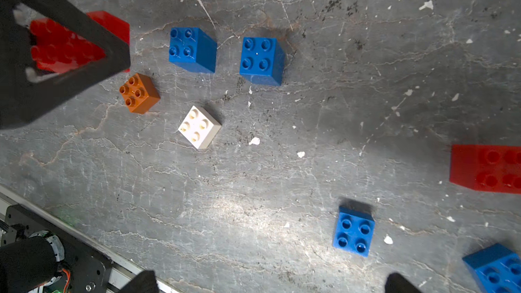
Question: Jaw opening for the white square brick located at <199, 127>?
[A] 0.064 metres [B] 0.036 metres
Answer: B

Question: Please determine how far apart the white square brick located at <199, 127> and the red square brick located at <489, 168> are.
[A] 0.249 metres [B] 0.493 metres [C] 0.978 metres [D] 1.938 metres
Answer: A

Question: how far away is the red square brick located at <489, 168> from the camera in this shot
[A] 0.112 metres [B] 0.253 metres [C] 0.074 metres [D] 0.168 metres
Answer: D

